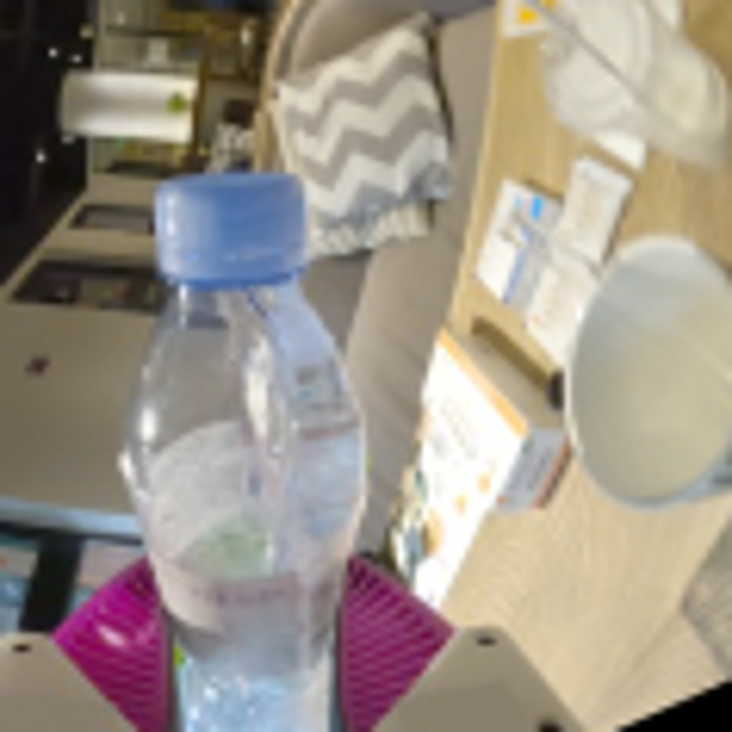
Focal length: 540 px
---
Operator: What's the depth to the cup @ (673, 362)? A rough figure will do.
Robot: Around 20 centimeters.
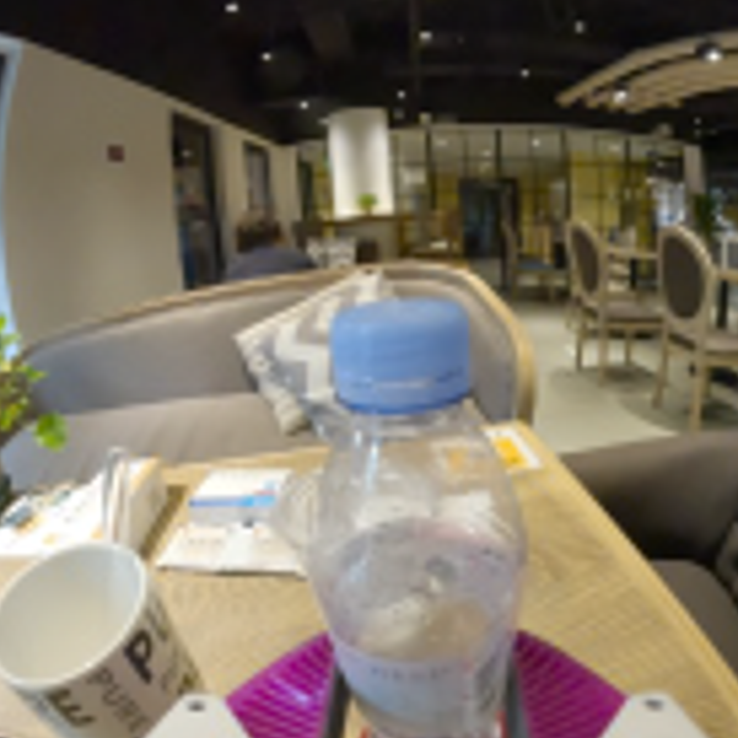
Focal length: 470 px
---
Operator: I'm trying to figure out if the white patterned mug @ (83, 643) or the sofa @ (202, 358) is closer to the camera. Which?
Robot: Should be the white patterned mug.
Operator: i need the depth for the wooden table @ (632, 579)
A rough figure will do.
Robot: Depth: 28 centimeters.
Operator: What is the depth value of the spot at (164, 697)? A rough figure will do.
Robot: It's 14 centimeters away.
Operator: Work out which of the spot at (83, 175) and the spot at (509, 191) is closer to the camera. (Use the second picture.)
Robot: The spot at (83, 175).
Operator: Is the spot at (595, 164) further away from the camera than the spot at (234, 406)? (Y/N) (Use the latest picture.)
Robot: Y
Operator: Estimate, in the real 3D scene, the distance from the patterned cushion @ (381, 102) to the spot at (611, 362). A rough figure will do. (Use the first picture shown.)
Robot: Best guess: 100 centimeters.
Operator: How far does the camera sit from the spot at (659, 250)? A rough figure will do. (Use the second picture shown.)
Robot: The spot at (659, 250) sits about 196 centimeters away.
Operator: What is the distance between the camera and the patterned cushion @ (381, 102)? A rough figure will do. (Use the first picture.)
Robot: Somewhere near 104 centimeters.
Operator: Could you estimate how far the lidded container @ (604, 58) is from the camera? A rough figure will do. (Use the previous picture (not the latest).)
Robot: Roughly 23 centimeters.
